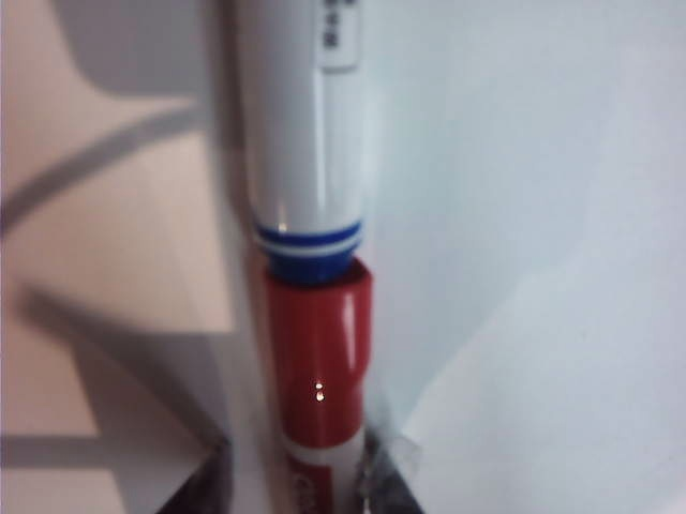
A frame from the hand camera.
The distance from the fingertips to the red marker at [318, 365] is 30 millimeters.
